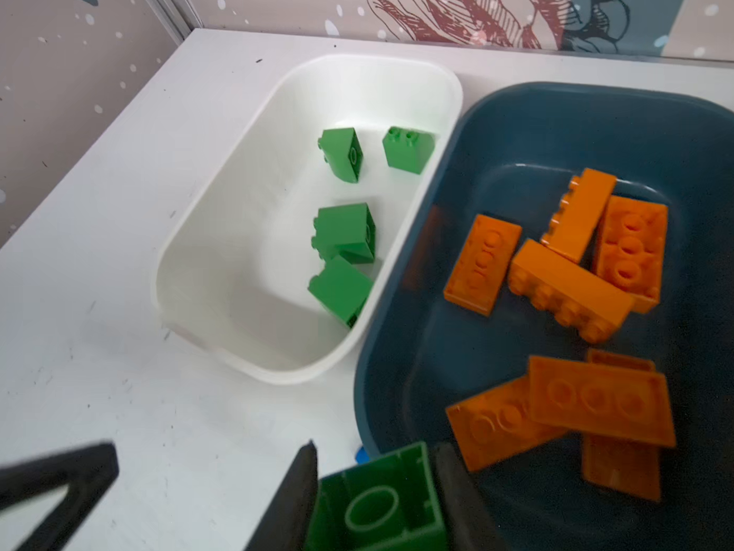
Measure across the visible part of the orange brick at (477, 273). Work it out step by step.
Real size ≈ 6.7 cm
Endpoints: (464, 307), (500, 220)
Size in the image = √((500 − 464)² + (307 − 220)²) = 94 px
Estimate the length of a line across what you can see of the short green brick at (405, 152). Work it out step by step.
Real size ≈ 3.2 cm
Endpoints: (401, 169), (412, 129)
Size in the image = √((412 − 401)² + (169 − 129)²) = 41 px
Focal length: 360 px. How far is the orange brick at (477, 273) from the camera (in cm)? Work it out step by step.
Distance = focal length × real size / size in the image = 360 × 6.7 / 94 = 25.7 cm
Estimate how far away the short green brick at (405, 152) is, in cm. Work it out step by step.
Distance = focal length × real size / size in the image = 360 × 3.2 / 41 = 28.1 cm
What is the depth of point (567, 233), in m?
0.219
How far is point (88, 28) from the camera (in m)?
0.474
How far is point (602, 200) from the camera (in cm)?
22.3
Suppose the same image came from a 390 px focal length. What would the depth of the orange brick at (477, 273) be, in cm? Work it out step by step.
Distance = focal length × real size / size in the image = 390 × 6.7 / 94 = 27.8 cm
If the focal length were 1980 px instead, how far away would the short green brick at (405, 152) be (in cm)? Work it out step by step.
Distance = focal length × real size / size in the image = 1980 × 3.2 / 41 = 154.5 cm
